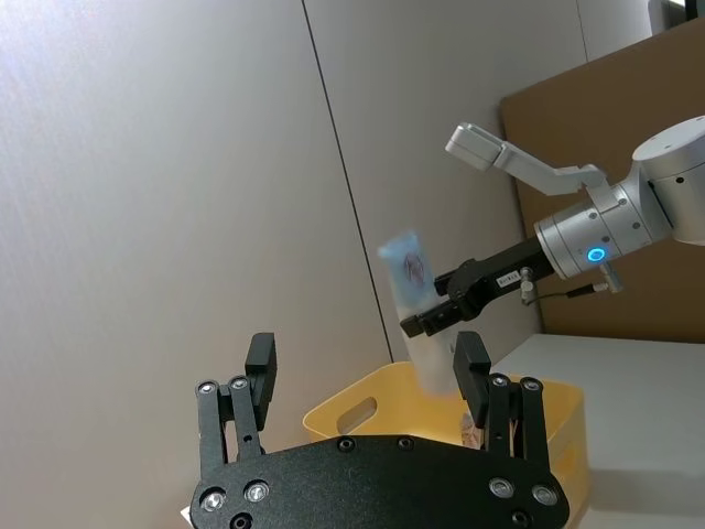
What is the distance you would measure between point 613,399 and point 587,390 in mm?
43

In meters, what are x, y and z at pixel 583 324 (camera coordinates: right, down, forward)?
(0.478, 0.120, 0.888)

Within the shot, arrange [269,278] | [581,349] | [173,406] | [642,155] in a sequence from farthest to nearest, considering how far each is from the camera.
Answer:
[581,349] > [269,278] > [173,406] > [642,155]

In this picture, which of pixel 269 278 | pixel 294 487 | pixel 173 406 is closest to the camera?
pixel 294 487

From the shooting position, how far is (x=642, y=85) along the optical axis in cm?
70.1

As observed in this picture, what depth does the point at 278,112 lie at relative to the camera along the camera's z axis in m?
0.570

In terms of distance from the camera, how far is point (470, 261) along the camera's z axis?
44.4 cm

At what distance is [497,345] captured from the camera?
86.0 cm

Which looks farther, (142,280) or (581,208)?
(142,280)

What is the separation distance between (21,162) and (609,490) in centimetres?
69.1

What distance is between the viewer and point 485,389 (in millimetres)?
159

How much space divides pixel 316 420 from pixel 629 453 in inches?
15.41

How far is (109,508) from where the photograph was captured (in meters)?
0.425

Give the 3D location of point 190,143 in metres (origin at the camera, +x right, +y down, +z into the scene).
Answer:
(-0.184, -0.140, 0.494)

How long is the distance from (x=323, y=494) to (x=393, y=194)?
24.11 inches

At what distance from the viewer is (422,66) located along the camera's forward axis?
2.485 feet

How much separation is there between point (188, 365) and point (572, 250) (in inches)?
15.90

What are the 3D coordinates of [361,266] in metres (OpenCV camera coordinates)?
(0.016, 0.000, 0.651)

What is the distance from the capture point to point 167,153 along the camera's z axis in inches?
18.81

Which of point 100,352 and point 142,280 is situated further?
point 142,280

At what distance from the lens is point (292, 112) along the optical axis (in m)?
0.584

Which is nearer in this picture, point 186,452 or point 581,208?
point 581,208

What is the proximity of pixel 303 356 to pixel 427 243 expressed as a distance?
302 mm
